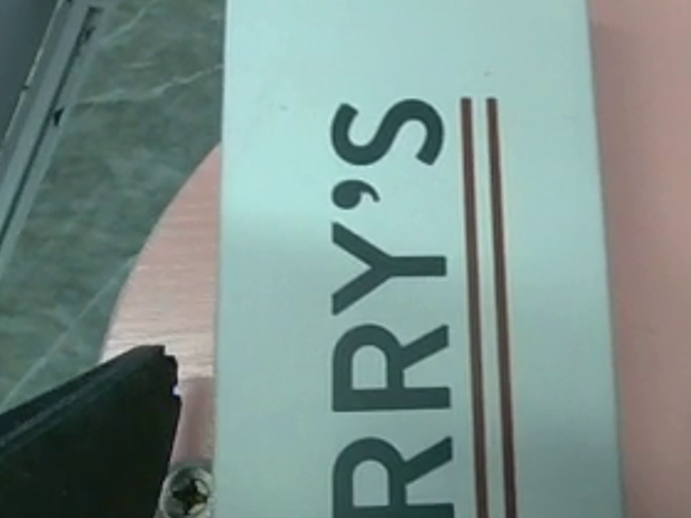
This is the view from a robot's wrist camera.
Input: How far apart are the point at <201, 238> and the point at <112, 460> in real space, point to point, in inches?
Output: Estimated: 2.2 inches.
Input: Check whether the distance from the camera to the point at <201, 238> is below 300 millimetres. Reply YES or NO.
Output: YES.
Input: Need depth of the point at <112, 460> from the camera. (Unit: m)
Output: Looks like 0.130 metres.
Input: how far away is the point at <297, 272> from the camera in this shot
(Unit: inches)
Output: Around 5.5 inches.
